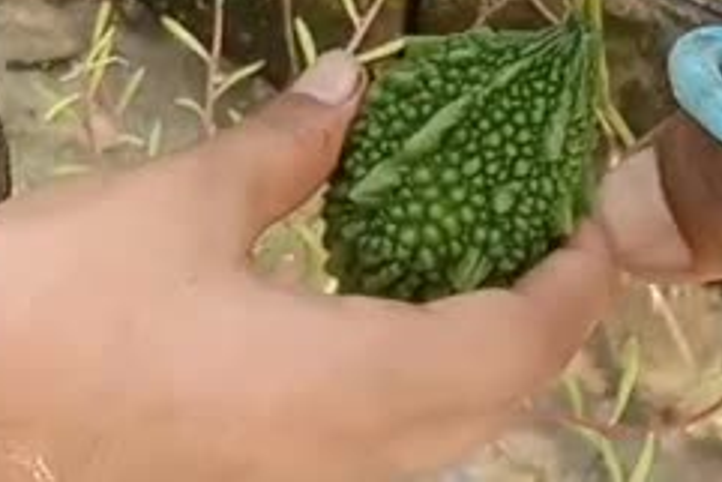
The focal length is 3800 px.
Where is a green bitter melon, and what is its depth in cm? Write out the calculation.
Pixel: (465, 163)
Edges: (340, 291), (591, 31)
Size in pixels = √((591 - 340)² + (291 - 31)²) = 361 px
Actual size ≈ 6.0 cm
Depth = focal length × actual size / size in pixels = 3800 × 6.0 / 361 = 63.2 cm
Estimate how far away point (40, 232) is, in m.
0.606
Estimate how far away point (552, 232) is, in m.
0.632
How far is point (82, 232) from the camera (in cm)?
60.6
